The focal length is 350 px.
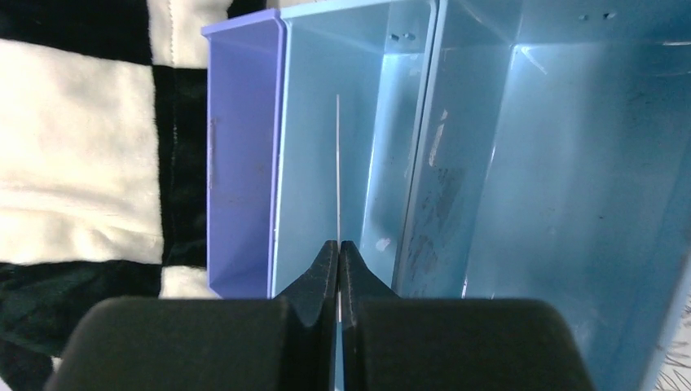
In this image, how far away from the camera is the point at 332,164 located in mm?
190

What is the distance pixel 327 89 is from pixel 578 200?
0.125 m

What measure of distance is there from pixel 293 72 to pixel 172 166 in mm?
122

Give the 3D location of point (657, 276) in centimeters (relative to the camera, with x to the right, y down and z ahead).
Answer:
(12.0, 3.0, 13.4)

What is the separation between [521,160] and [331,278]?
112mm

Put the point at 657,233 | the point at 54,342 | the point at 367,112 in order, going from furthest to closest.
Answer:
the point at 54,342 → the point at 367,112 → the point at 657,233

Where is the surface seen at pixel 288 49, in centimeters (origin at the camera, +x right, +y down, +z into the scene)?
(-2.7, -6.7, 15.6)

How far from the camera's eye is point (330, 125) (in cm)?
18.3

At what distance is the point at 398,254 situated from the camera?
12.7 centimetres

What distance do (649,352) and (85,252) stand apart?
31.3cm

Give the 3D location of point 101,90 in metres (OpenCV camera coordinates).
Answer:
(-0.145, -0.064, 0.204)

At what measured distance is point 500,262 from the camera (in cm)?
17.1

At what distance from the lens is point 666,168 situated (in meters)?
0.129

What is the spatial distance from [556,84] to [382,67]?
9.3 cm

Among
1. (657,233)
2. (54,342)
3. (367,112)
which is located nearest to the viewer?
(657,233)

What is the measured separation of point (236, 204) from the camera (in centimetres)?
23.6

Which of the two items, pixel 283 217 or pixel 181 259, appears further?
pixel 181 259

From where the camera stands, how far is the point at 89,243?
0.765ft

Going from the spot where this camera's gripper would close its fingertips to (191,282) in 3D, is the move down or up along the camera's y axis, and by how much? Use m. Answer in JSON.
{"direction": "down", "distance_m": 0.039}

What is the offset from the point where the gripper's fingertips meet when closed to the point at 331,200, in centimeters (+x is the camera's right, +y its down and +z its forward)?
(-0.7, -1.8, 4.7)

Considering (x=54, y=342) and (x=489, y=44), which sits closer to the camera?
(x=489, y=44)

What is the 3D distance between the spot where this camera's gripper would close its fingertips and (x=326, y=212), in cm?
4.8

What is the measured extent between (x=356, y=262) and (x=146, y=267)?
0.645 ft

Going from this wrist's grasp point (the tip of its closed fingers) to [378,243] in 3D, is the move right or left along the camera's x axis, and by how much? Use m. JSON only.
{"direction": "right", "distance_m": 0.022}

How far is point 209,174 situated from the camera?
21.9 centimetres

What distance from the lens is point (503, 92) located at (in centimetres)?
16.1
